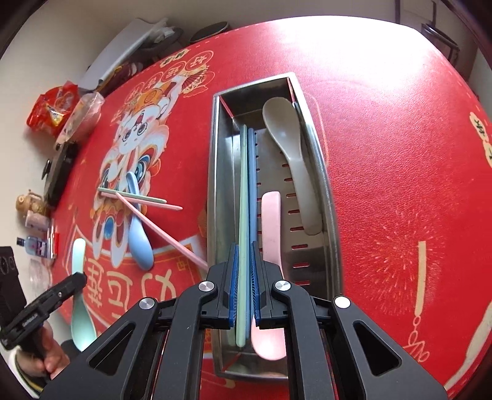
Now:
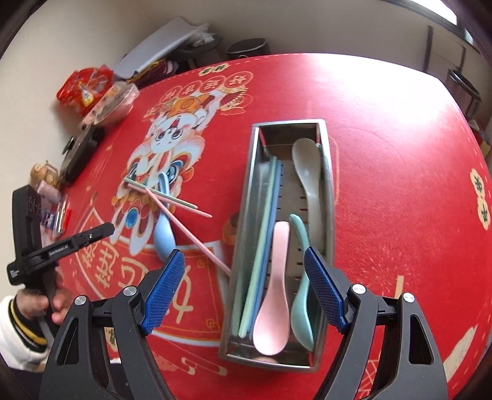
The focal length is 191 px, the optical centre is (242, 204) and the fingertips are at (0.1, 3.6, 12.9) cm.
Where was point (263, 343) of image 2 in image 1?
[266, 351]
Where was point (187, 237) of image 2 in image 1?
[161, 237]
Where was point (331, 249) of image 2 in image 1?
[331, 222]
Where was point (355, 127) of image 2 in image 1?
[334, 79]
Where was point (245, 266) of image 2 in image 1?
[227, 260]
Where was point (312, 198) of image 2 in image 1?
[296, 163]
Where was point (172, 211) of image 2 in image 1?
[143, 211]
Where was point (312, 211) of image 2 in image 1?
[299, 179]
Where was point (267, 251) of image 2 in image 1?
[254, 237]
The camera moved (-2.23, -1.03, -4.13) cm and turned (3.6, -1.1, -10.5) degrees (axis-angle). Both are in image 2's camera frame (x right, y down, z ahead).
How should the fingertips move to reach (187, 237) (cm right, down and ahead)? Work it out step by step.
Same point in image 1: (161, 237)
Lens distortion: too large to triangulate
Depth by eye: about 25.4 cm
Right of the camera: about -7.7 cm
Down from the camera: about 4.6 cm
From the fingertips = (right, down, depth) - fingertips = (-7.7, 4.6, 25.4) - (0.1, 3.6, 12.9) = (-7.8, 1.0, 12.5) cm
If I closed now, would that point be between the fingertips? no
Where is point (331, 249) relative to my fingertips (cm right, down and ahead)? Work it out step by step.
Same point in image 1: (331, 222)
Lens distortion: too large to triangulate
Depth by eye: about 15.5 cm
Right of the camera: about 8.0 cm
Down from the camera: about 4.0 cm
From the fingertips = (right, down, depth) - fingertips = (8.0, 4.0, 15.5) - (0.1, 3.6, 12.9) = (7.9, 0.4, 2.6) cm
If I closed now, would that point be between the fingertips? no
